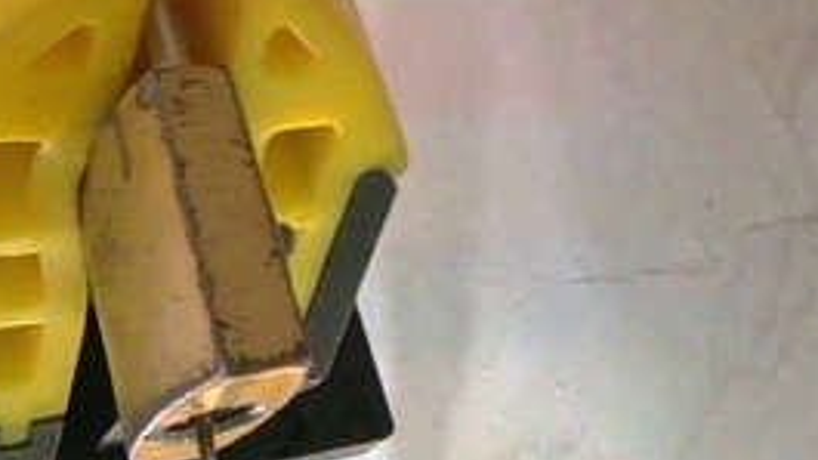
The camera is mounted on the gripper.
<question>Zoomed in at the top of this image and scrolling down, which of the key seen at (x=211, y=452) or the padlock comes into view first?</question>
<answer>the padlock</answer>
<question>Suppose I mirror this picture across its horizontal axis. Would the padlock then appear on the left or right?</question>
<answer>left</answer>
